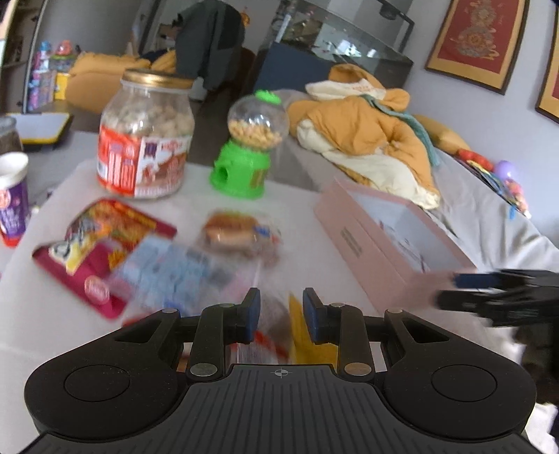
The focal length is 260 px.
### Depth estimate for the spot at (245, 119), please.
~12.6 inches.

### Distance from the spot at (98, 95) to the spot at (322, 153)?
~48.1 inches.

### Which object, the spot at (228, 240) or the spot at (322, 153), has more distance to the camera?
The spot at (322, 153).

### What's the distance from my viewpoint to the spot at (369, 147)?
~37.3 inches.

